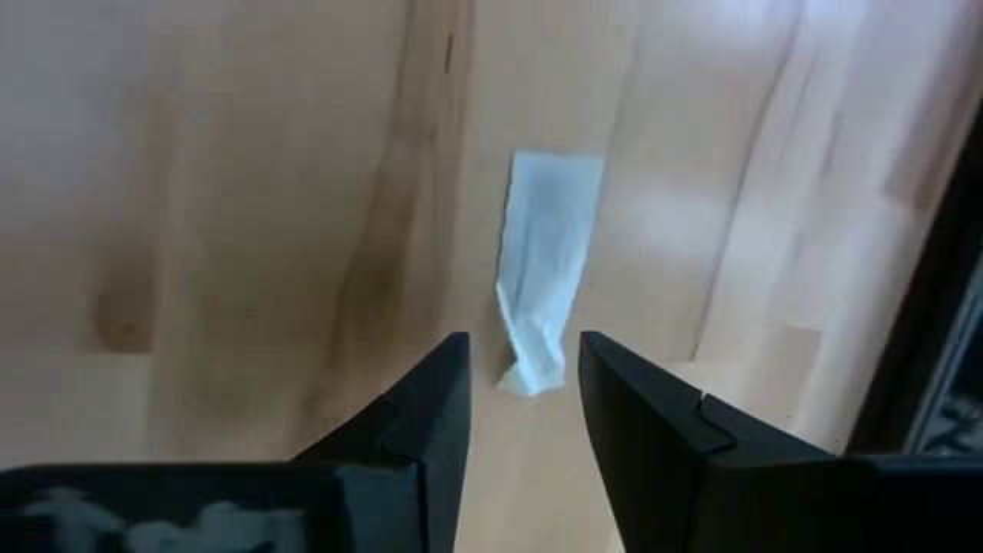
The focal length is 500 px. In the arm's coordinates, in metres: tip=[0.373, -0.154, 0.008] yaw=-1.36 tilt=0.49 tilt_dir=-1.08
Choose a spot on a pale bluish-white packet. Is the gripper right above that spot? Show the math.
Pale bluish-white packet: pixel (544, 263)
Spot straight below the gripper: (505, 339)
Offset right in the picture ≈ 0.010 m
Offset up in the picture ≈ 0.018 m
Picture right, in the arm's axes = (cos(yaw), sin(yaw)) = (cos(-1.36), sin(-1.36)) = (0.209, -0.978)
Picture up, in the arm's axes = (-sin(yaw), cos(yaw)) = (0.978, 0.209)
Move = offset right × picture right + offset up × picture up = 0.010 × (0.209, -0.978) + 0.018 × (0.978, 0.209) = (0.020, -0.006) m
Target = tip + move = (0.373, -0.154) + (0.020, -0.006) = (0.393, -0.160) m
Distance to move = √(0.020² + (-0.006)²) = 0.021 m
Lined up (within 0.02 m)? 0.021 ≥ 0.02, so no
